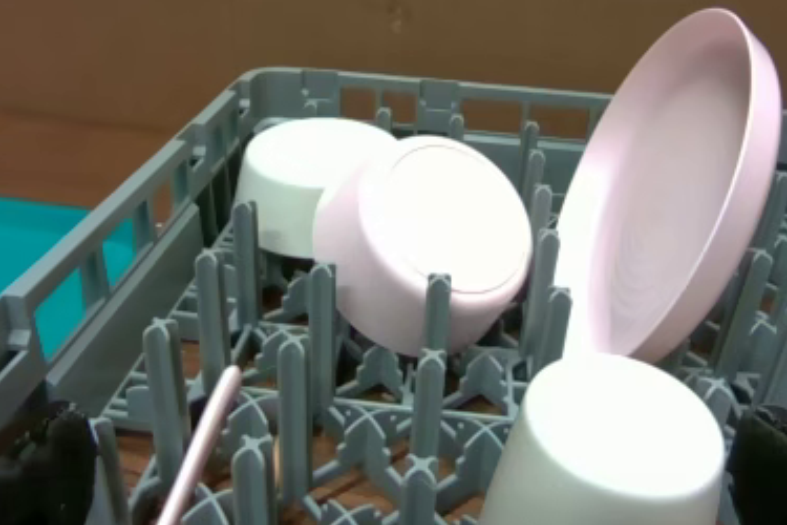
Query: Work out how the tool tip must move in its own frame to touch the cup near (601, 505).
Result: Right by 1.9 inches, down by 3.0 inches and forward by 2.2 inches
